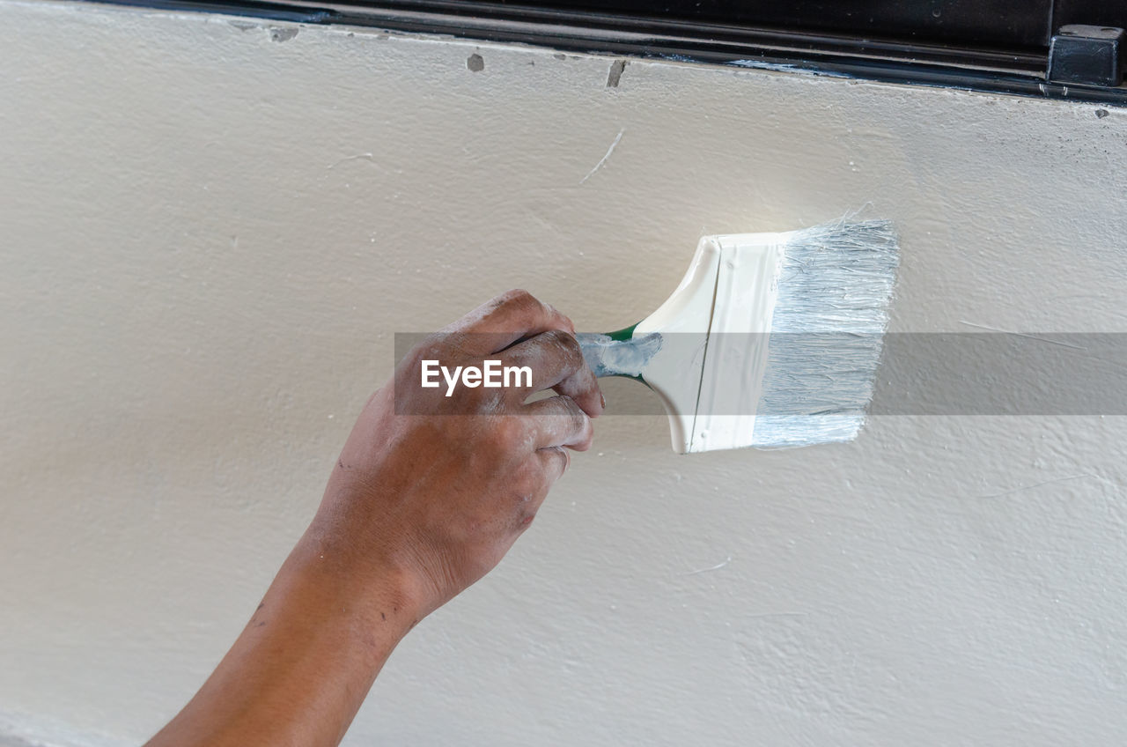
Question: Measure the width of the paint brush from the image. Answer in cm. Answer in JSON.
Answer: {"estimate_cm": 9.9}

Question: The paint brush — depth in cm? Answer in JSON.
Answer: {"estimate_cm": 54.5}

